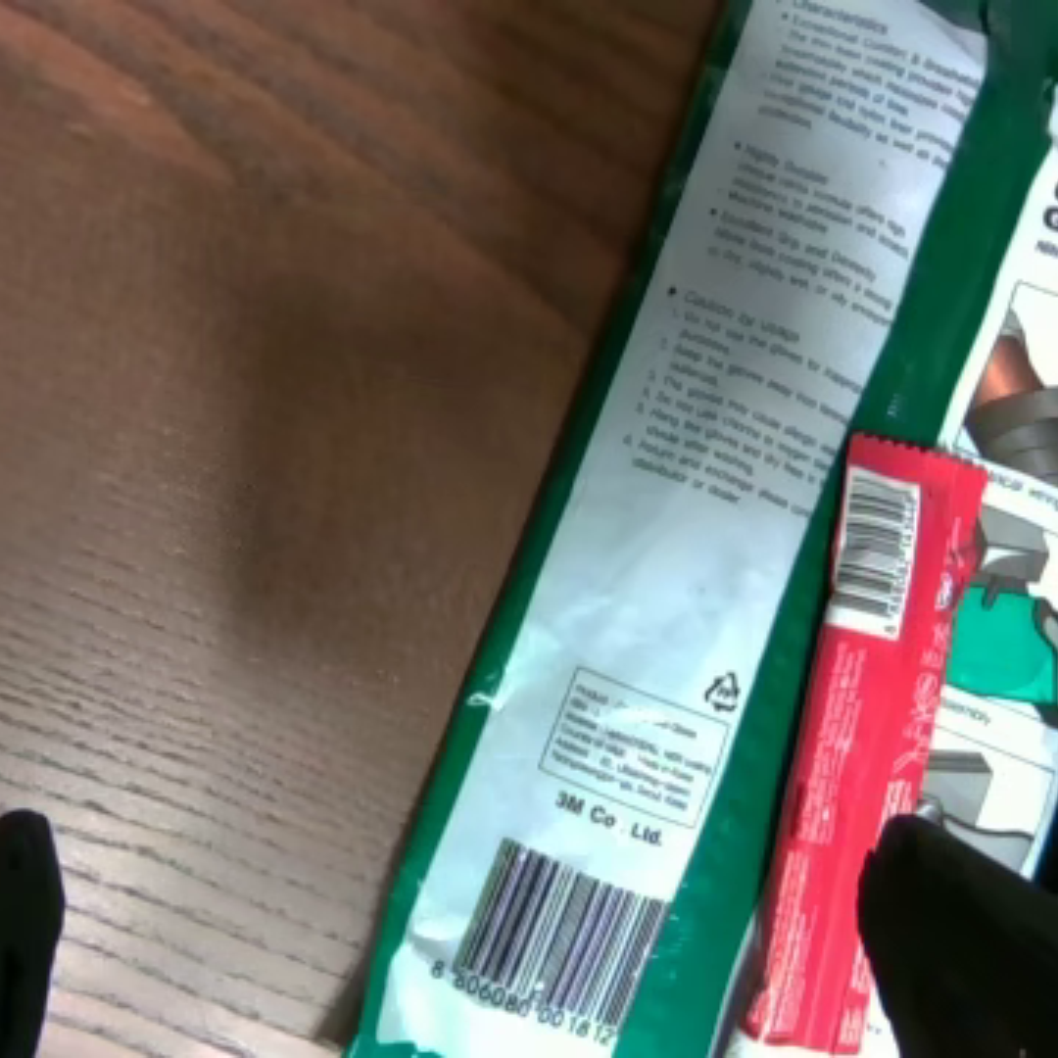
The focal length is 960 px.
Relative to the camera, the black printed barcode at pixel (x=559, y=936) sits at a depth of 19.1 cm.
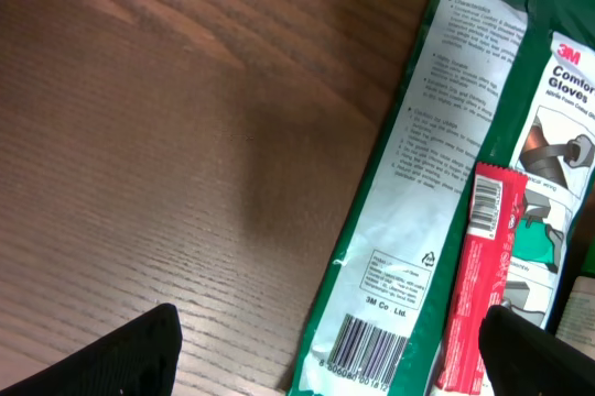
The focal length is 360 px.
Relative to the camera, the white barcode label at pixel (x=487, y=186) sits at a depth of 19.5 cm.
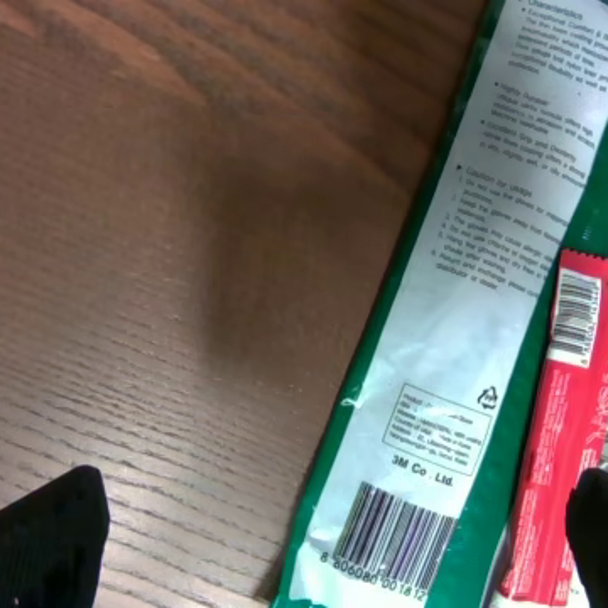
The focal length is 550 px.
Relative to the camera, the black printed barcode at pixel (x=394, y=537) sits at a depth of 19.1 cm.
